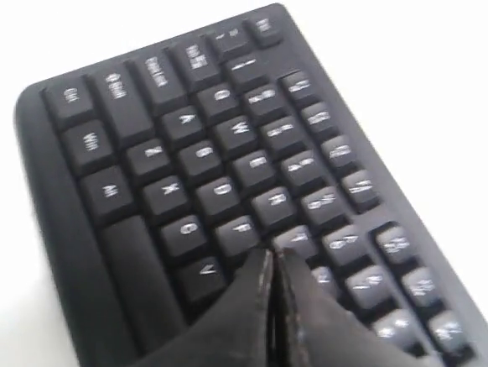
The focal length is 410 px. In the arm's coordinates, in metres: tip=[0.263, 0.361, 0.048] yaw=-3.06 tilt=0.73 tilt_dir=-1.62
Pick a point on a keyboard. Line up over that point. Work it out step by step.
Keyboard: pixel (194, 149)
Spot straight below the gripper: (256, 309)
Gap right in the image ≈ -0.028 m
Gap up in the image ≈ 0.065 m
Image right, in the arm's axes = (cos(yaw), sin(yaw)) = (cos(-3.06), sin(-3.06)) = (-0.997, -0.082)
Image up, in the arm's axes = (-sin(yaw), cos(yaw)) = (0.082, -0.997)
Move = gap right · image right + gap up · image up = -0.028 · (-0.997, -0.082) + 0.065 · (0.082, -0.997) = (0.033, -0.063) m
Target = tip + move = (0.263, 0.361) + (0.033, -0.063) = (0.296, 0.298) m
Length of the move = √(0.033² + (-0.063)²) = 0.071 m
Lined up to begin with (within 0.02 m)? 0.071 ≥ 0.02, so no
